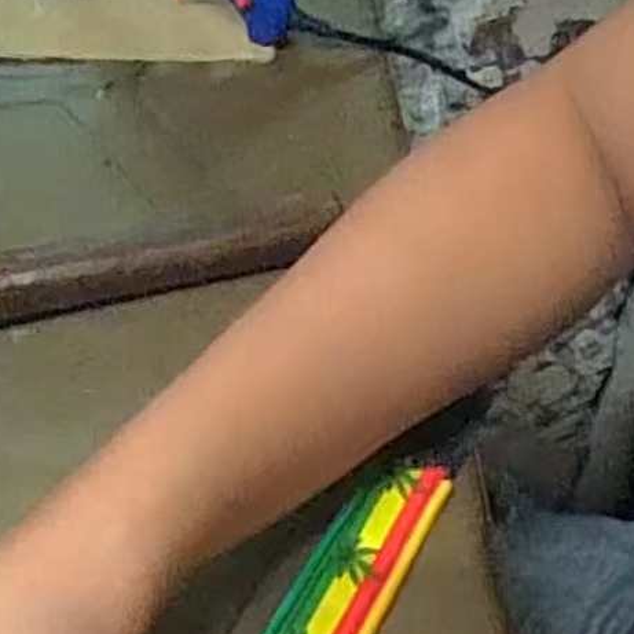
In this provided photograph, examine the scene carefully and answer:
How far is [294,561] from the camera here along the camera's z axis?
29.9cm

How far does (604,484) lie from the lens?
0.810 metres

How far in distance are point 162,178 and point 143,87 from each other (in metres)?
0.064

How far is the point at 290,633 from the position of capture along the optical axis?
0.286m

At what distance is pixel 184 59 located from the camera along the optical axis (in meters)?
0.478

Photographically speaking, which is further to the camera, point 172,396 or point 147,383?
point 147,383

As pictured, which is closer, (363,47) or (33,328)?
(33,328)

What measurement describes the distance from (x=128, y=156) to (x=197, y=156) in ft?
0.096

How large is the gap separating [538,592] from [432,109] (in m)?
0.290

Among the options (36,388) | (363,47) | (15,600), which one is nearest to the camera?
(15,600)

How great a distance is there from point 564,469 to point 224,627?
0.573 meters

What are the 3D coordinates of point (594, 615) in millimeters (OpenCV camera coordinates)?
(120, 128, 444)

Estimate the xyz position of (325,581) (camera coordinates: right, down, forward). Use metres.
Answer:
(0.002, 0.076, 0.295)

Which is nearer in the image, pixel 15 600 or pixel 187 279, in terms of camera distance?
pixel 15 600

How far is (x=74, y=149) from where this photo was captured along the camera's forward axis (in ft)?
1.394

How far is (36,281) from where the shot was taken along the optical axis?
34.9 centimetres

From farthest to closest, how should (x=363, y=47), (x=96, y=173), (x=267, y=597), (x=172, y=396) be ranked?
1. (x=363, y=47)
2. (x=96, y=173)
3. (x=267, y=597)
4. (x=172, y=396)

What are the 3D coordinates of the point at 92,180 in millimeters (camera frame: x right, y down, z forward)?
(-94, -57, 416)

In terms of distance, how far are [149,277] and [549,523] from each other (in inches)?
9.93

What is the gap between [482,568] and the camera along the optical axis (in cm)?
30.5

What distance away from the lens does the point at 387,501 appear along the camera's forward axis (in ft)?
1.025

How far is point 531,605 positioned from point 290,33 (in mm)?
286

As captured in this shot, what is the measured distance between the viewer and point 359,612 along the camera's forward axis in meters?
0.291
